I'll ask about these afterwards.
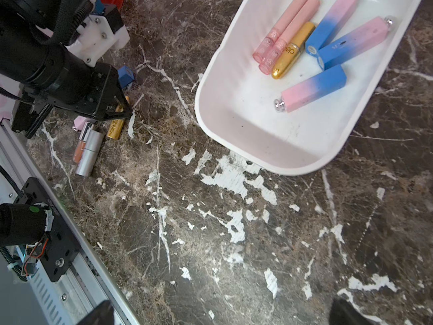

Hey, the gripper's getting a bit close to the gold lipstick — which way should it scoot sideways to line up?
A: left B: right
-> B
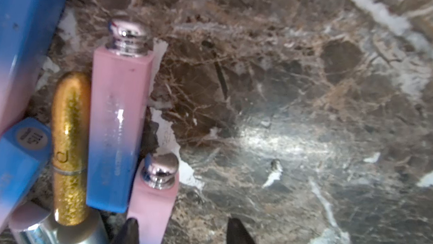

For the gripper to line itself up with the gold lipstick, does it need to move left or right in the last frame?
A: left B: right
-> A
